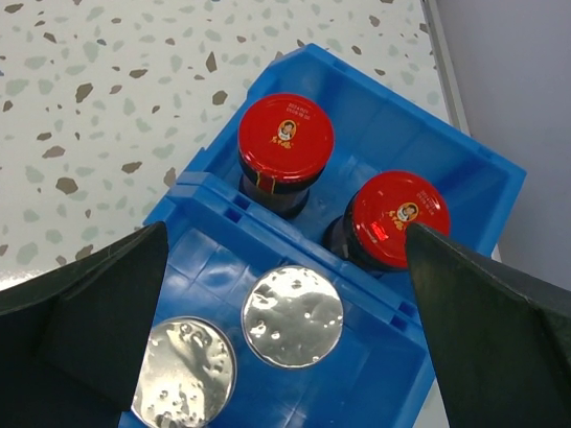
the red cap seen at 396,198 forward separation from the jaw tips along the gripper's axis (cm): 8.5
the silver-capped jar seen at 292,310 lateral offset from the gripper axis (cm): 0.3 right
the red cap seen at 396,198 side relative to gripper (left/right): right
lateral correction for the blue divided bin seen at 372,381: right
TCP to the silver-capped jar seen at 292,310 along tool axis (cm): 1.1
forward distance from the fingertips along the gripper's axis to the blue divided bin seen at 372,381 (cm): 0.6
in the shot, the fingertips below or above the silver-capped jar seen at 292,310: above
